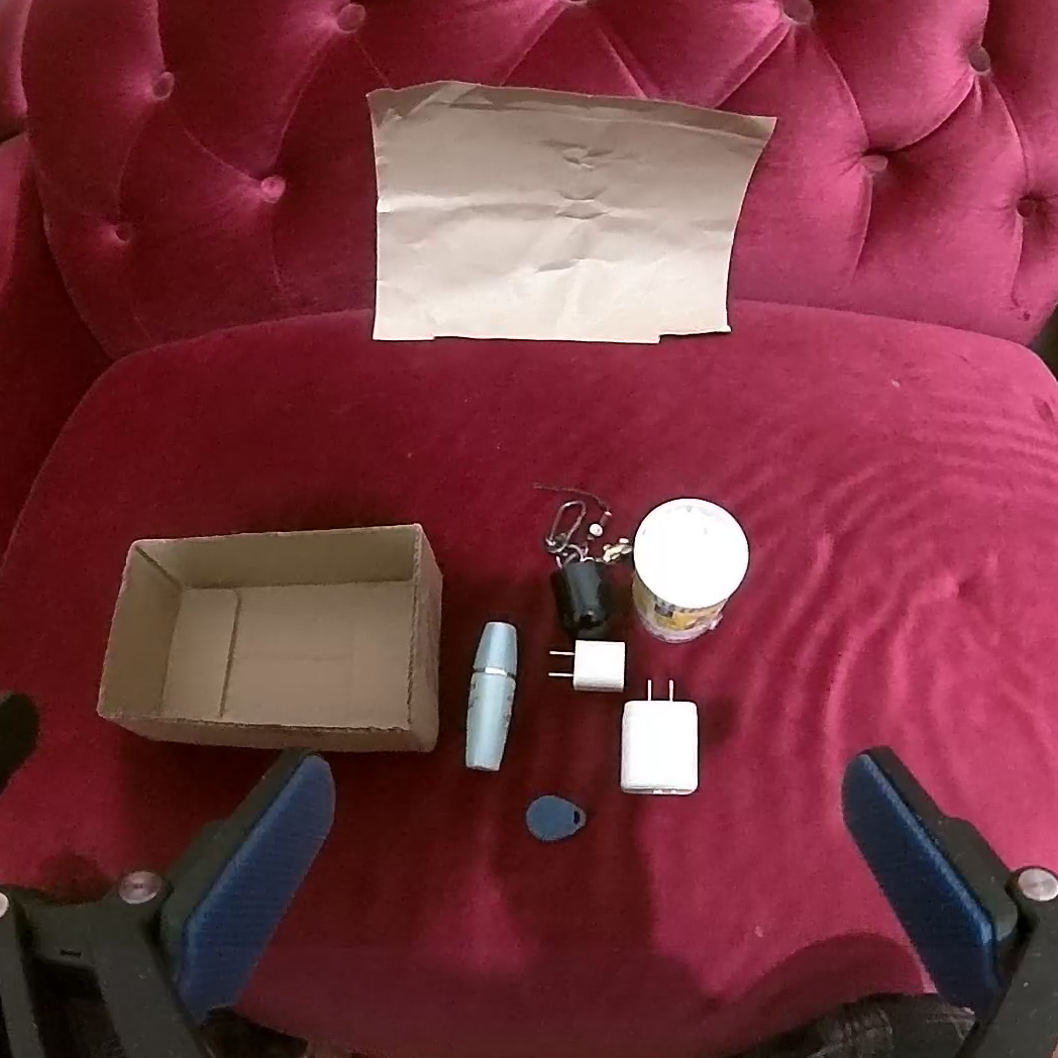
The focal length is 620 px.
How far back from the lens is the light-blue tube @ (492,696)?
I'd estimate 35.3 cm.
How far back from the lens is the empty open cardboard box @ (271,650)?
I'd estimate 37.6 cm.
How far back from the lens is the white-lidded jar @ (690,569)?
I'd estimate 32.7 cm.
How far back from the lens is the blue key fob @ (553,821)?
I'd estimate 33.8 cm.
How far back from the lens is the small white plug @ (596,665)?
I'd estimate 35.8 cm.
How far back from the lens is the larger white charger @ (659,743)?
I'd estimate 34.1 cm.
